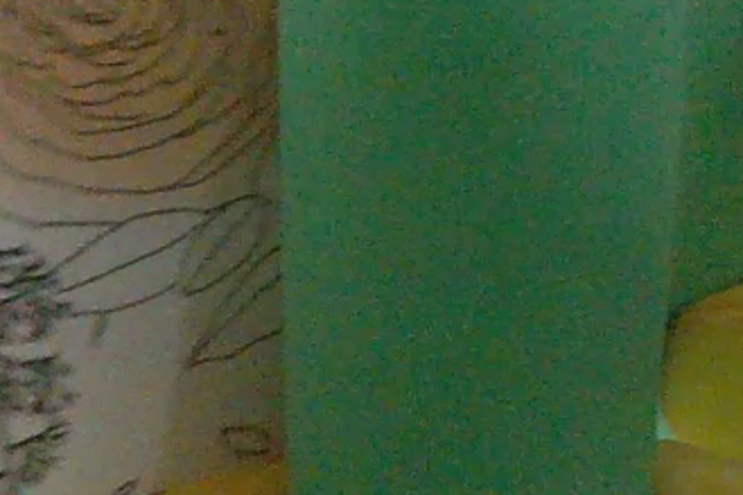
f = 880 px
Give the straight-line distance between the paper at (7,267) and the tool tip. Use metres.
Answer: Distance is 0.051 m.
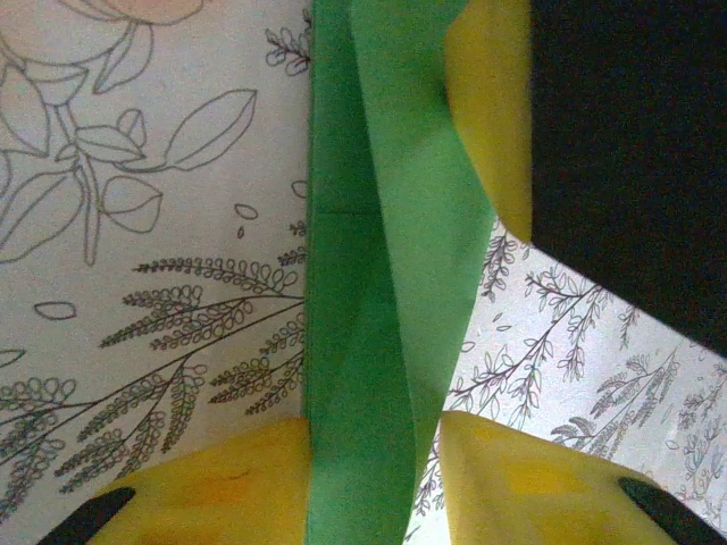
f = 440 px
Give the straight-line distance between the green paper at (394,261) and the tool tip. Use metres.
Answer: Distance is 0.037 m.
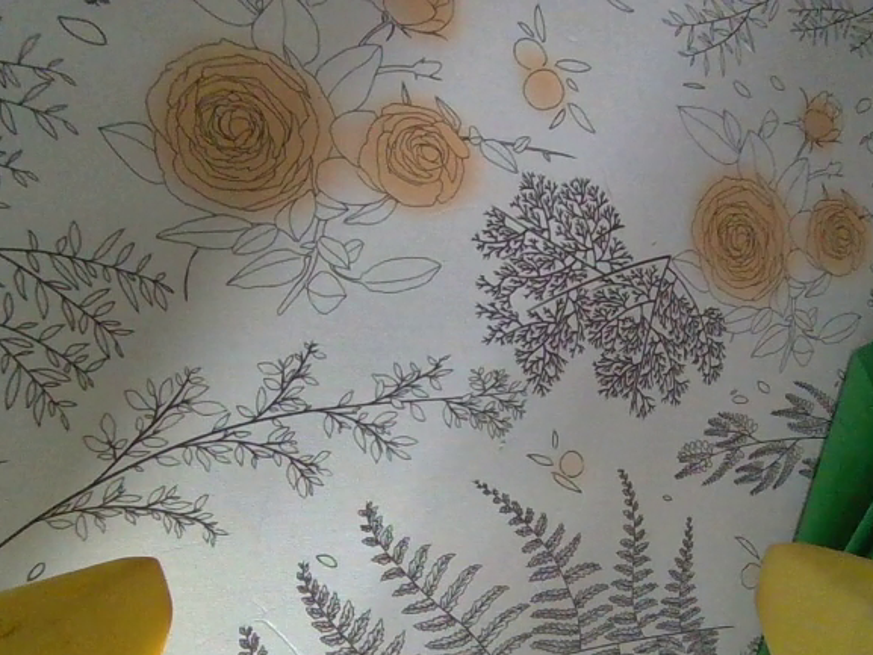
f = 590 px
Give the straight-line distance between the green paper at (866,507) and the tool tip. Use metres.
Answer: Distance is 0.163 m.
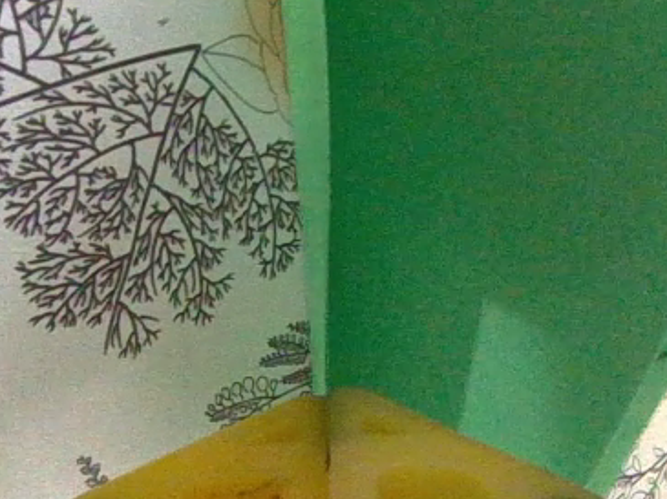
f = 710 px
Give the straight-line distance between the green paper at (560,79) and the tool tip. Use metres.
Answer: Distance is 0.060 m.
